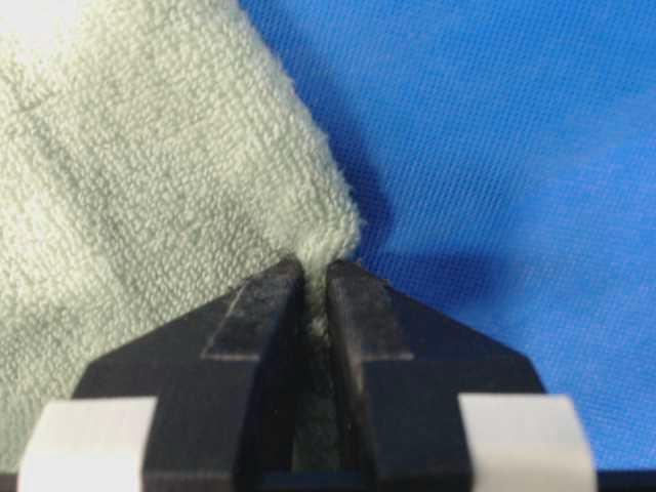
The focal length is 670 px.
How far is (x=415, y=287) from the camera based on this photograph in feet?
0.508

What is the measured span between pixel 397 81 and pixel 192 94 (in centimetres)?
4.8

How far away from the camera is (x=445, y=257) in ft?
0.486

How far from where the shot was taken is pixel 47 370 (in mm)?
156

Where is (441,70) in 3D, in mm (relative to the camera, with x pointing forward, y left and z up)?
(140, -25, 39)

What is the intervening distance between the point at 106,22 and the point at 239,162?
0.045m

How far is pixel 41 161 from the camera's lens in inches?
6.09

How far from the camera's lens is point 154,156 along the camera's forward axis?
0.156 m

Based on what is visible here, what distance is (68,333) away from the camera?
156 millimetres

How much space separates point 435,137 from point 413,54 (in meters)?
0.018

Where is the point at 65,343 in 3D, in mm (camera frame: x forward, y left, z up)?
(156, 61, -21)

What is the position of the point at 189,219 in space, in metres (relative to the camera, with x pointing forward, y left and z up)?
(0.156, 0.031, 0.008)

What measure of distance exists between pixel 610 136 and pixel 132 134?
0.106 meters

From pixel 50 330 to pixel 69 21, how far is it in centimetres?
7.3

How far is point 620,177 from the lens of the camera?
141 millimetres

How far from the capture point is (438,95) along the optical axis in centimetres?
14.1

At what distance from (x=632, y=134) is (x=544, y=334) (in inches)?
1.83

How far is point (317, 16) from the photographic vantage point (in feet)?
0.463
